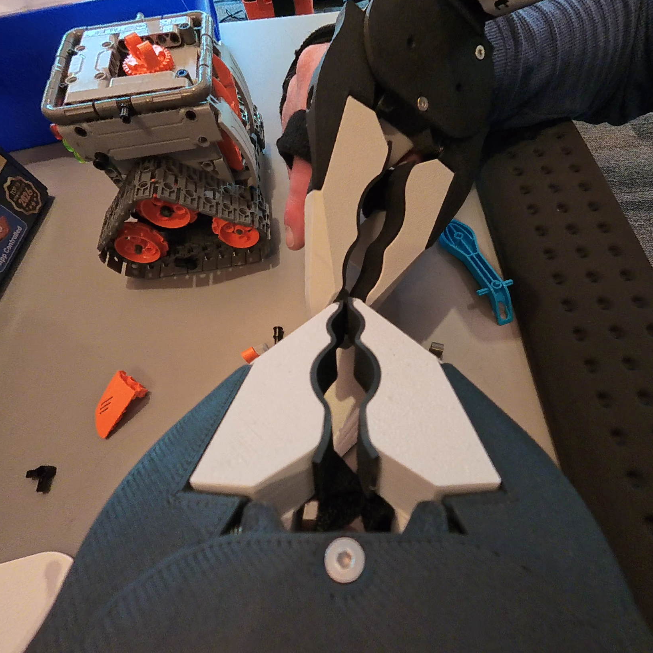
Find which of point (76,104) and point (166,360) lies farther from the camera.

Point (166,360).

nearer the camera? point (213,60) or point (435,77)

Point (435,77).

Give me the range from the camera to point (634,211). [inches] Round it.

46 in.

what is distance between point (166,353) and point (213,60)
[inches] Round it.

8 in.

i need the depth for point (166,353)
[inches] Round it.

10 in.

